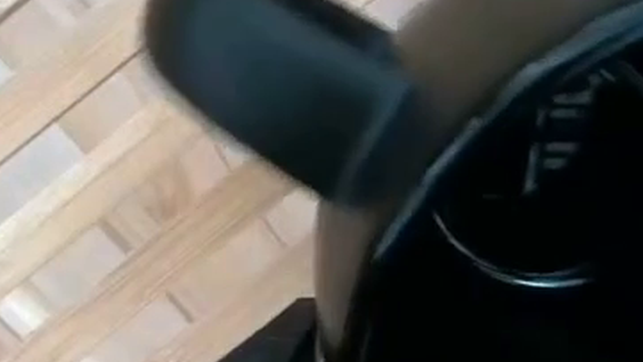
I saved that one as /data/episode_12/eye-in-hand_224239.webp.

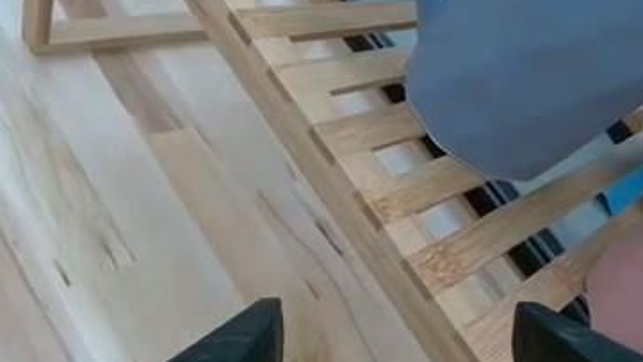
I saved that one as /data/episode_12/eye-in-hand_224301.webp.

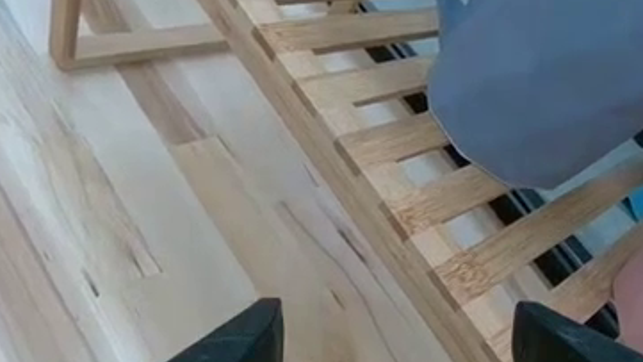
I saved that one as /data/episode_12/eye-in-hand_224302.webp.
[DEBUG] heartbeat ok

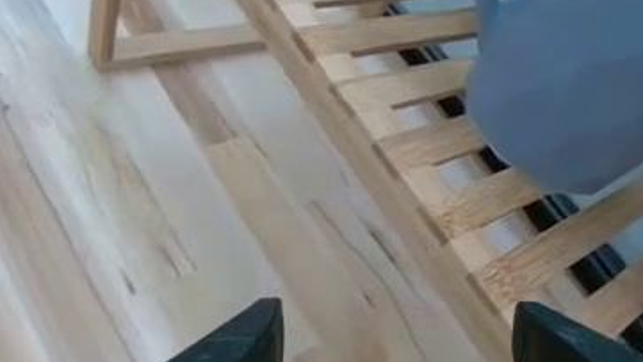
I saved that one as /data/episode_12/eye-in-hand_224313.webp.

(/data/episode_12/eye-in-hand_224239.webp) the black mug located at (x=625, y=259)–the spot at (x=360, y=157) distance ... 89 millimetres.
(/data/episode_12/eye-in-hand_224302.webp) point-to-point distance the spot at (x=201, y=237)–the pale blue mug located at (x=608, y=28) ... 261 millimetres.
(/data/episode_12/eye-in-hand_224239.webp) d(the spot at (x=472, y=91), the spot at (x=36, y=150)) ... 134 millimetres.
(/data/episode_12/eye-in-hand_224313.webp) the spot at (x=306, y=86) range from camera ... 223 millimetres.
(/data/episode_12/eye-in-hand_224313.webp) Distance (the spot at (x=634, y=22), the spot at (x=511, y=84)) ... 49 millimetres.
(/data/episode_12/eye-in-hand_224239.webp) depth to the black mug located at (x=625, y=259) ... 132 millimetres.
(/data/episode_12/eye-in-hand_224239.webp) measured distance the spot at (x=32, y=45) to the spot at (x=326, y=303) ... 122 millimetres.
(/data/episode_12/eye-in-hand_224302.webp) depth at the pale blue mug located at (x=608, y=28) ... 171 millimetres.
